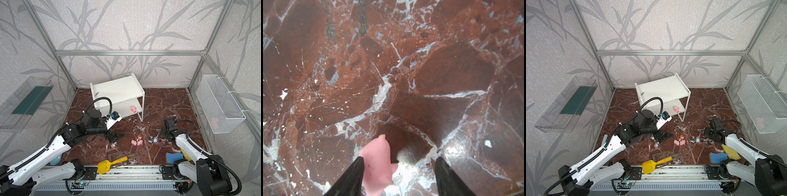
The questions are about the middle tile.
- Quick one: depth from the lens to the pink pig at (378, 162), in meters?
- Around 0.104 meters.
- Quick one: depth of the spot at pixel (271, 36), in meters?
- Around 0.153 meters.
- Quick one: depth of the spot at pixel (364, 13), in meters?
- Around 0.125 meters.
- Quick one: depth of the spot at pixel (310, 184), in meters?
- Around 0.145 meters.
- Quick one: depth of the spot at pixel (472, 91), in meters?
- Around 0.103 meters.
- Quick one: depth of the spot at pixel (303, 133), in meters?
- Around 0.145 meters.
